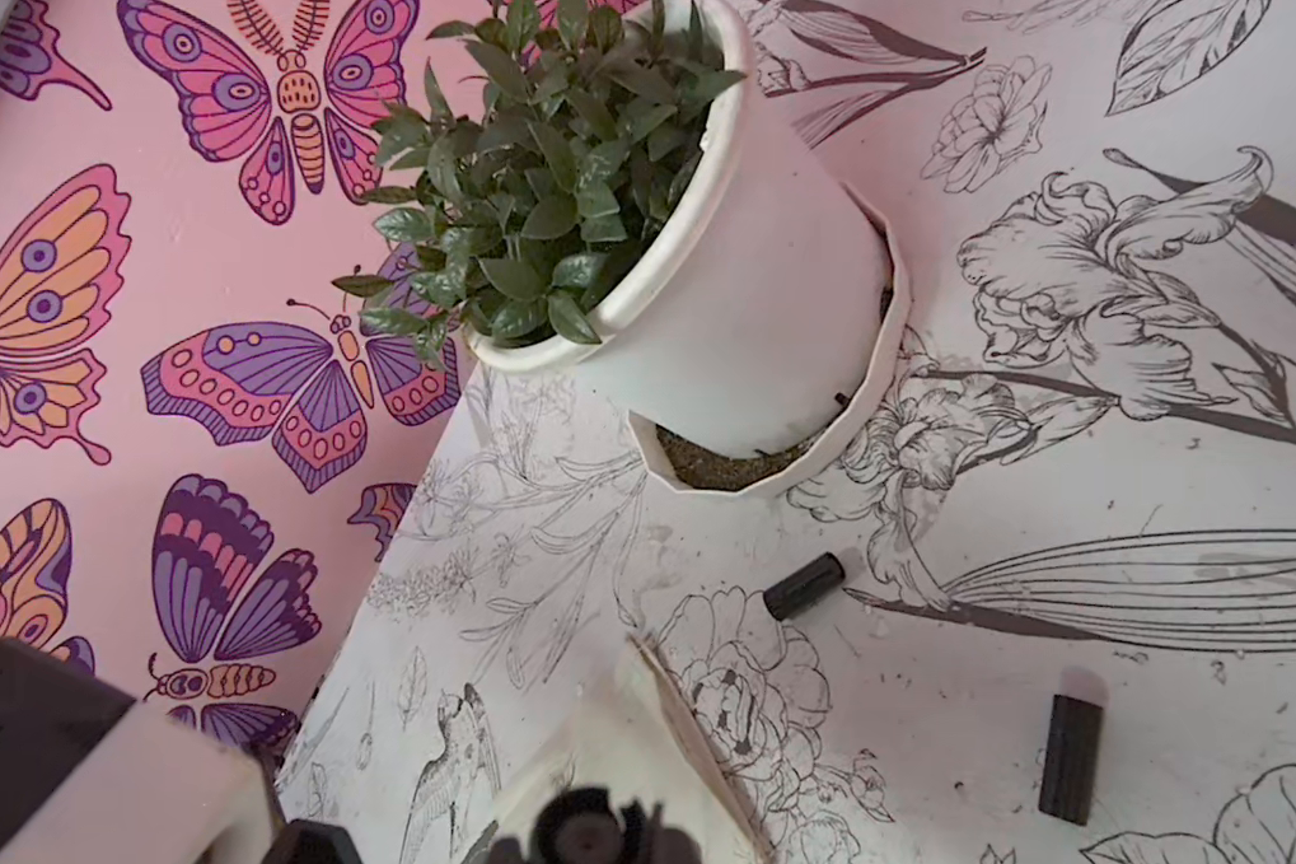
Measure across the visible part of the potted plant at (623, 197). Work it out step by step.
Physical size ≈ 22.3 cm
Edge pixels: (379, 122), (888, 279)
Size in the image = sqrt((888 - 379)^2 + (279 - 122)^2) = 533 px
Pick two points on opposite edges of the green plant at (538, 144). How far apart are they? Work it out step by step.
Physical size ≈ 15.2 cm
Edge pixels: (417, 353), (616, 11)
Size in the image = sqrt((616 - 417)^2 + (353 - 11)^2) = 396 px
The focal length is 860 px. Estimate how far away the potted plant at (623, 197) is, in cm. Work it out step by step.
Depth = focal length * physical size / size in the image = 860 * 22.3 / 533 = 36.0 cm
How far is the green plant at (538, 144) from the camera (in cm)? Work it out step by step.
Depth = focal length * physical size / size in the image = 860 * 15.2 / 396 = 33.0 cm
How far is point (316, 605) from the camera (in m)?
0.739
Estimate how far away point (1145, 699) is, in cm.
26.4
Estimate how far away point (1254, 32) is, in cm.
31.8
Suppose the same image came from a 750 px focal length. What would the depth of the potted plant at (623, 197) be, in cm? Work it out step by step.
Depth = focal length * physical size / size in the image = 750 * 22.3 / 533 = 31.4 cm
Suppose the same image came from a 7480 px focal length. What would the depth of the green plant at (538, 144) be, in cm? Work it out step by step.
Depth = focal length * physical size / size in the image = 7480 * 15.2 / 396 = 287.1 cm
